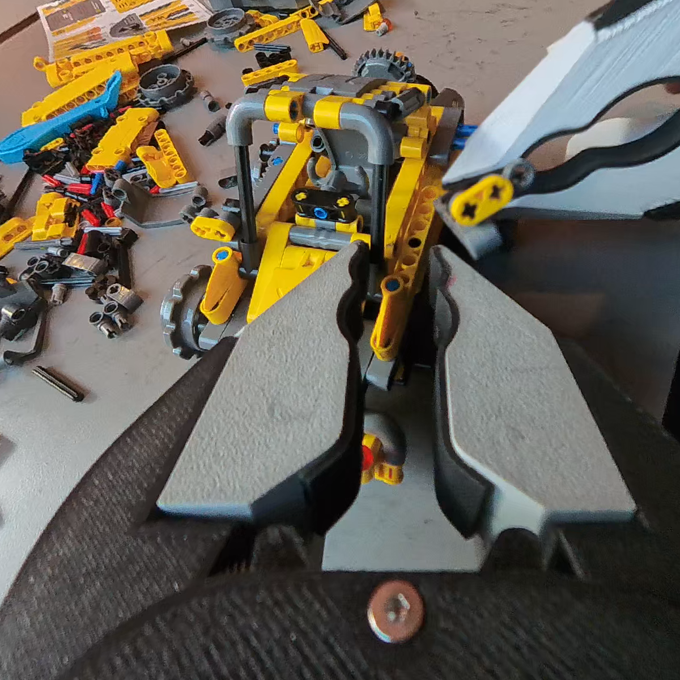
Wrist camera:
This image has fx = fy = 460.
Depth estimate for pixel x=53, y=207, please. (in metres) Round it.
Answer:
0.28 m
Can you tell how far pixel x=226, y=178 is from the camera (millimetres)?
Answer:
264 mm
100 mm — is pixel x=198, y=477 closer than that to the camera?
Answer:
yes
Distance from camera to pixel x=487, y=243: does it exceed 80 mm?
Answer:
yes
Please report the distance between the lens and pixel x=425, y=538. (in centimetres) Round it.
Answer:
16 cm
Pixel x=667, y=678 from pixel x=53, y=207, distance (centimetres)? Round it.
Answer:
33 cm
